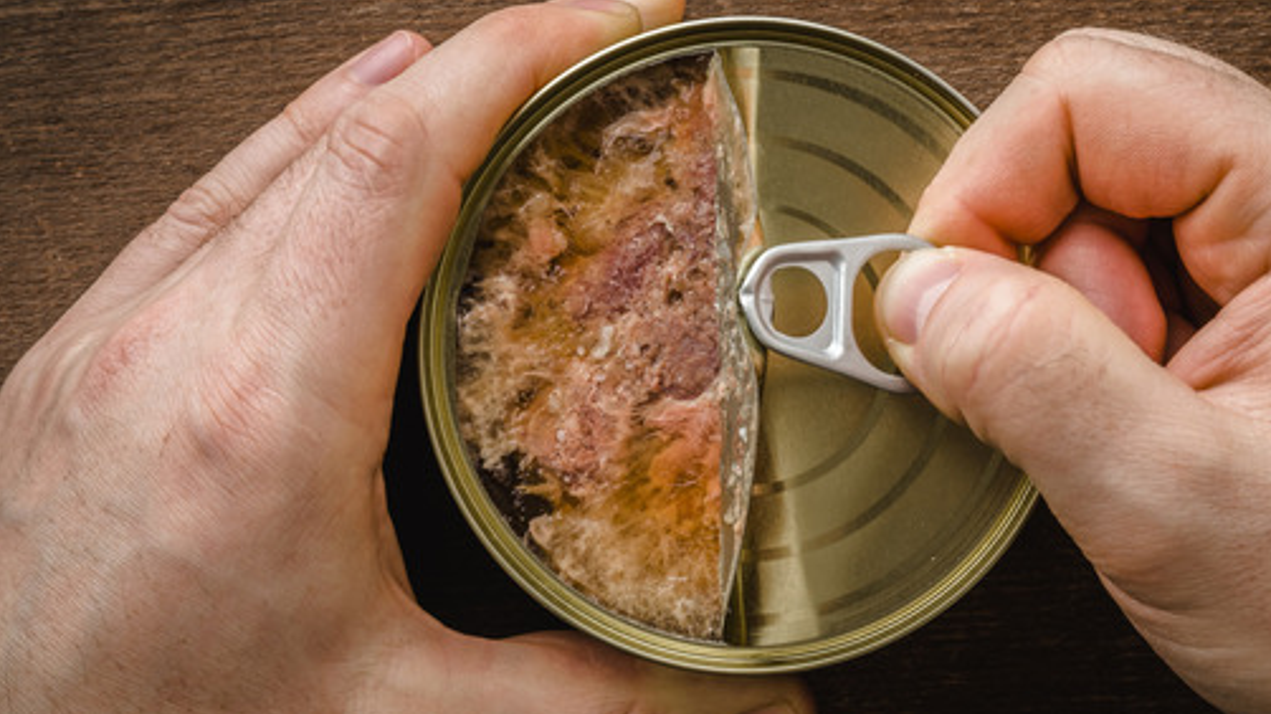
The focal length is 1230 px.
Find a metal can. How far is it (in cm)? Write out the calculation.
Pixel: (819, 434)
Opposite edges: (743, 18), (813, 667)
Size in the image = sqrt((813 - 743)^2 + (667 - 18)^2) = 653 px
True size: about 10.3 cm
Distance from the camera = focal length * true size / size in the image = 1230 * 10.3 / 653 = 19.4 cm
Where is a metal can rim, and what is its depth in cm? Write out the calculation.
Pixel: (444, 360)
Opposite edges: (621, 41), (707, 669)
Size in the image = sqrt((707 - 621)^2 + (669 - 41)^2) = 634 px
True size: about 9.4 cm
Distance from the camera = focal length * true size / size in the image = 1230 * 9.4 / 634 = 18.2 cm
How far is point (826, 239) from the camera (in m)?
0.192
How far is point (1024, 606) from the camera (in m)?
0.237
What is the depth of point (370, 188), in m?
0.185
